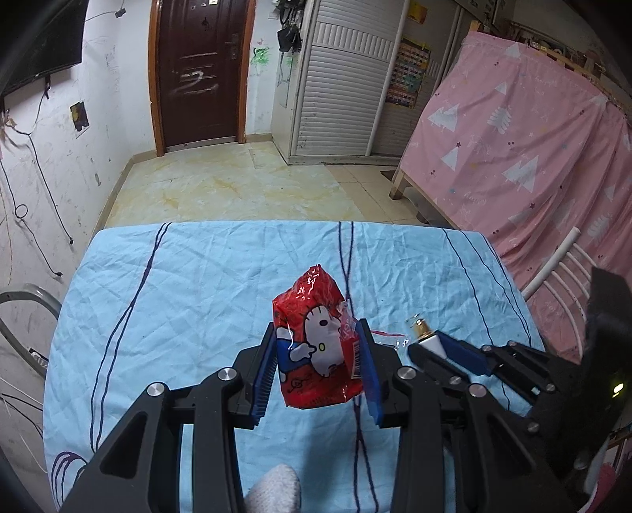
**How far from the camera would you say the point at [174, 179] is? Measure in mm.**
Around 1560 mm.

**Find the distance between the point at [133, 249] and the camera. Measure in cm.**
Around 20.9 cm.

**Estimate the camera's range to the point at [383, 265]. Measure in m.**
Around 0.254 m.

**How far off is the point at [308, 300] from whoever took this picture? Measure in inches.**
Around 4.3 in.

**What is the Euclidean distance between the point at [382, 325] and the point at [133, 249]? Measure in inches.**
Around 10.6 in.

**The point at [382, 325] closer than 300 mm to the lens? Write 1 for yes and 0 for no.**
1

